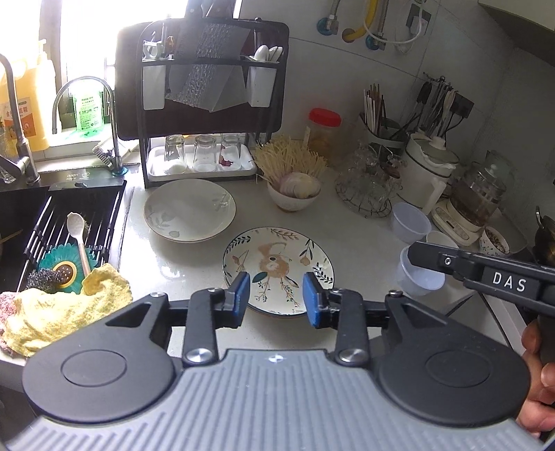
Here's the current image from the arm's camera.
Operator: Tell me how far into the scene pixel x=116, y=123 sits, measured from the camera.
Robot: around 50.6 centimeters
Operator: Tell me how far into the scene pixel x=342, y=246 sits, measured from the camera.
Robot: around 53.9 centimeters
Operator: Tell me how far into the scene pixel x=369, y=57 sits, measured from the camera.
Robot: around 62.9 centimeters
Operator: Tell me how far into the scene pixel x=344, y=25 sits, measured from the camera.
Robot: around 54.6 centimeters
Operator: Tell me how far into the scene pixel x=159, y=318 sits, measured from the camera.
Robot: around 7.8 centimeters
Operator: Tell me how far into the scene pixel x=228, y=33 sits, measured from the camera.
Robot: around 38.6 centimeters
